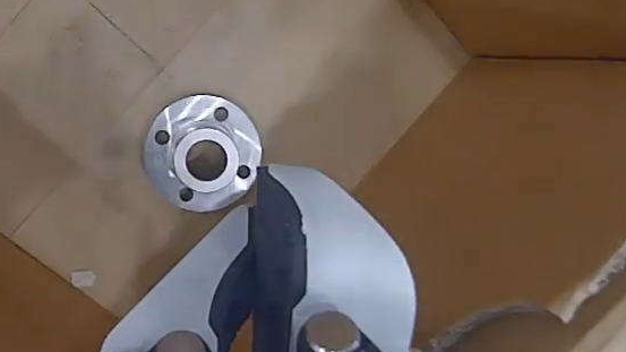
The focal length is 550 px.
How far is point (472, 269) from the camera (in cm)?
18.2
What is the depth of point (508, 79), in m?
0.233
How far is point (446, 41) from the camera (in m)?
0.272
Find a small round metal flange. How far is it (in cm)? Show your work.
Pixel: (205, 145)
Edges: (157, 187), (248, 117)
Apparent size = √((248 − 157)² + (187 − 117)²) = 115 px
True size ≈ 5.5 cm
Depth = focal length × true size ÷ apparent size = 550 × 5.5 ÷ 115 = 26.3 cm
